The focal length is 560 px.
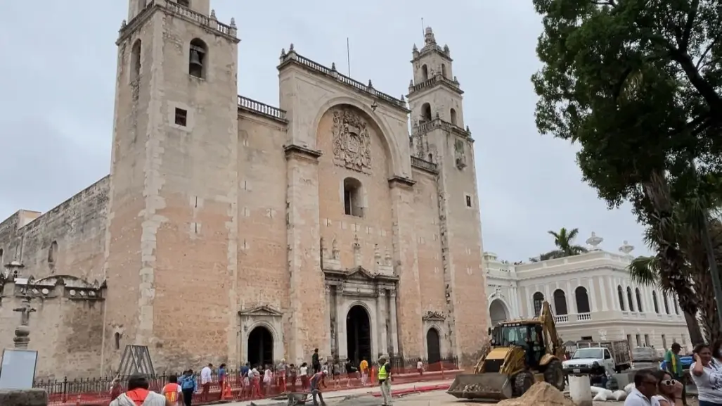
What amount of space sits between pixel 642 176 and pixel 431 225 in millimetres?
19685

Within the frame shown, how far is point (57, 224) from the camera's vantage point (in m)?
25.9

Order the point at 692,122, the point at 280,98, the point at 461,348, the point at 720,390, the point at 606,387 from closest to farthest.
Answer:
the point at 720,390 < the point at 692,122 < the point at 606,387 < the point at 280,98 < the point at 461,348

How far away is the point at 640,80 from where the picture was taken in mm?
9312

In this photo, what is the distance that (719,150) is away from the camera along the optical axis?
10.7 m

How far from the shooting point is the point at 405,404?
13.7 m

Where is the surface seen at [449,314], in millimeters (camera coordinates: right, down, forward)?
(4539, 5728, 28547)

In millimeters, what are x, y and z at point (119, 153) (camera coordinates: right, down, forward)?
(-8716, -1799, 20078)

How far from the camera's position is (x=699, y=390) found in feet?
18.3

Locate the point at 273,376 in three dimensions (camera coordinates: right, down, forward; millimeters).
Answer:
(-2880, 5737, 18406)

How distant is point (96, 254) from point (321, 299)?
8.81m

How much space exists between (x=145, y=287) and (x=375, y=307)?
10.6m

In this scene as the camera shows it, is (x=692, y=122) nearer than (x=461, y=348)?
Yes

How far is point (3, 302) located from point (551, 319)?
15837 mm

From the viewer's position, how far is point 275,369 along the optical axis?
19594mm

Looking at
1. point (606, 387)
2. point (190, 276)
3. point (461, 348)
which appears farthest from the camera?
point (461, 348)

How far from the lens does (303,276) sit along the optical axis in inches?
850

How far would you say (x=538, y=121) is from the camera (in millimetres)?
12477

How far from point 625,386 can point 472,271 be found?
16.3 metres

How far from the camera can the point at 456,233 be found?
99.5 ft

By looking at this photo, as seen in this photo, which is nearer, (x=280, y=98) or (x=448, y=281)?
(x=280, y=98)

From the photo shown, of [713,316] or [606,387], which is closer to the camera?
[713,316]

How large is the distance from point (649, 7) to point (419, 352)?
19.3 metres
